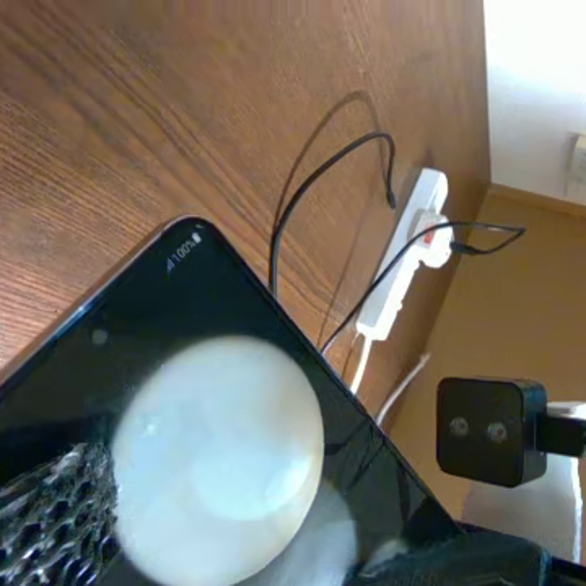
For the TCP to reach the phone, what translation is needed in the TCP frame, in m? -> 0.039 meters to the left, 0.023 meters up, 0.029 meters forward
